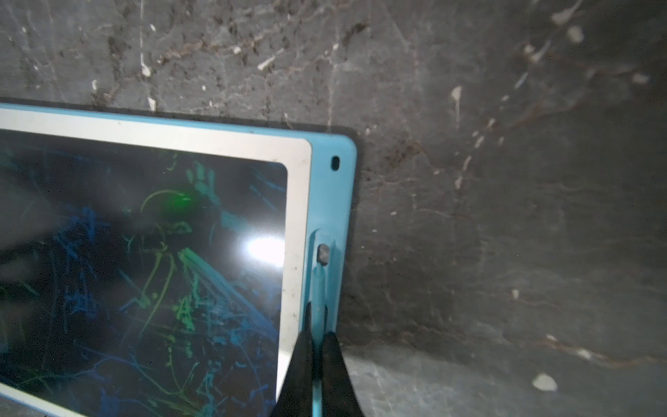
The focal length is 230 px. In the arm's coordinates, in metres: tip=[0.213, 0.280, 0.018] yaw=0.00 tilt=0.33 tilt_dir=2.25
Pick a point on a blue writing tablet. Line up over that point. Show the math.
Blue writing tablet: pixel (341, 202)
Going straight down, the gripper lands at: (329, 329)
Gap right in the image ~ 0.005 m
Gap up in the image ~ 0.054 m
Image right, in the arm's axes = (cos(yaw), sin(yaw)) = (cos(0.00), sin(0.00)) = (1.000, 0.000)
Image up, in the arm's axes = (-sin(yaw), cos(yaw)) = (0.000, 1.000)
Move = gap right * image right + gap up * image up = 0.005 * (1.000, 0.000) + 0.054 * (0.000, 1.000) = (0.005, 0.054) m
Goal = tip + move = (0.213, 0.280) + (0.005, 0.054) = (0.218, 0.334) m
Distance to move = sqrt(0.005**2 + 0.054**2) = 0.054 m
Lined up already (within 0.02 m)? 0.054 >= 0.02, so no
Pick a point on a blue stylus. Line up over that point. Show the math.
Blue stylus: pixel (319, 289)
Going straight down, the gripper lands at: (329, 329)
Gap right in the image ~ -0.002 m
Gap up in the image ~ 0.022 m
Image right, in the arm's axes = (cos(yaw), sin(yaw)) = (cos(0.00), sin(0.00)) = (1.000, 0.000)
Image up, in the arm's axes = (-sin(yaw), cos(yaw)) = (0.000, 1.000)
Move = gap right * image right + gap up * image up = -0.002 * (1.000, 0.000) + 0.022 * (0.000, 1.000) = (-0.002, 0.022) m
Goal = tip + move = (0.213, 0.280) + (-0.002, 0.022) = (0.211, 0.302) m
Distance to move = sqrt((-0.002)**2 + 0.022**2) = 0.022 m
Lined up already (within 0.02 m)? 0.022 >= 0.02, so no
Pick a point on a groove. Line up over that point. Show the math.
Groove: pixel (326, 239)
Going straight down, the gripper lands at: (329, 329)
Gap right in the image ~ -0.001 m
Gap up in the image ~ 0.040 m
Image right, in the arm's axes = (cos(yaw), sin(yaw)) = (cos(0.00), sin(0.00)) = (1.000, 0.000)
Image up, in the arm's axes = (-sin(yaw), cos(yaw)) = (0.000, 1.000)
Move = gap right * image right + gap up * image up = -0.001 * (1.000, 0.000) + 0.040 * (0.000, 1.000) = (-0.001, 0.040) m
Goal = tip + move = (0.213, 0.280) + (-0.001, 0.040) = (0.212, 0.320) m
Distance to move = sqrt((-0.001)**2 + 0.040**2) = 0.040 m
Lined up already (within 0.02 m)? 0.040 >= 0.02, so no
